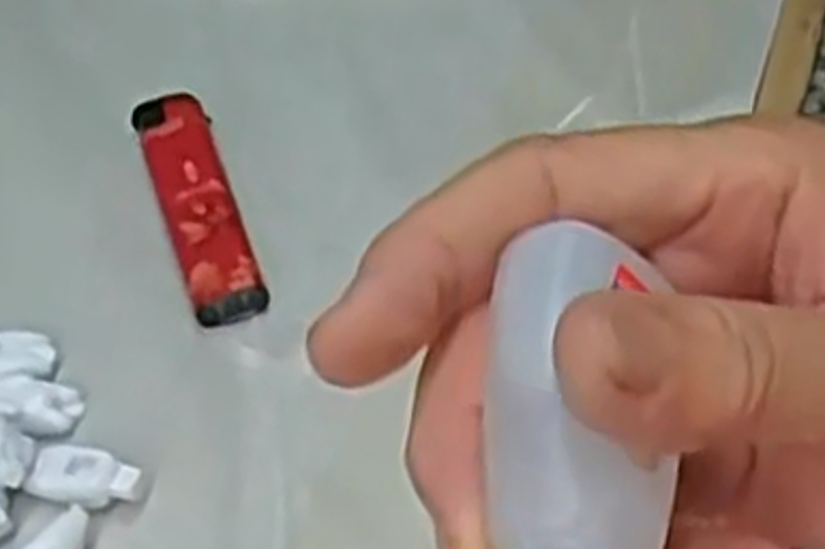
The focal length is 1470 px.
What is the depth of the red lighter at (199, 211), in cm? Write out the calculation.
Edge pixels: (159, 96), (237, 324)
Actual size: about 6.2 cm
Apparent size = sqrt((237 - 159)^2 + (324 - 96)^2) = 241 px
Distance from the camera = focal length * actual size / apparent size = 1470 * 6.2 / 241 = 37.8 cm
